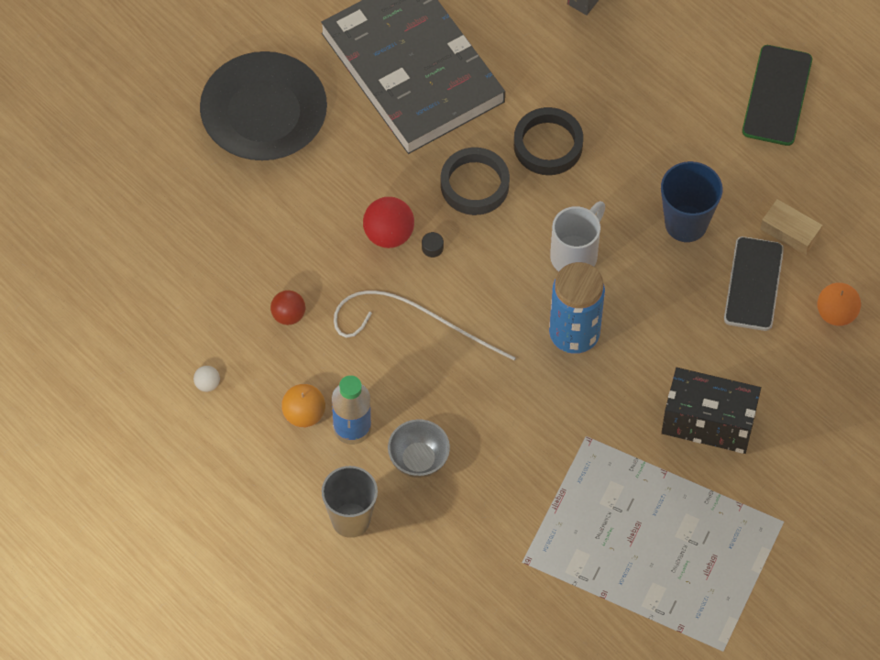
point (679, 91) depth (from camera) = 15 feet
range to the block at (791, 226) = 15 feet
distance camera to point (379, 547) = 14 feet
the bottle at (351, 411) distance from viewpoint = 14 feet
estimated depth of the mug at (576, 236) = 15 feet
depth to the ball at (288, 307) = 14 feet
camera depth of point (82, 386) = 14 feet
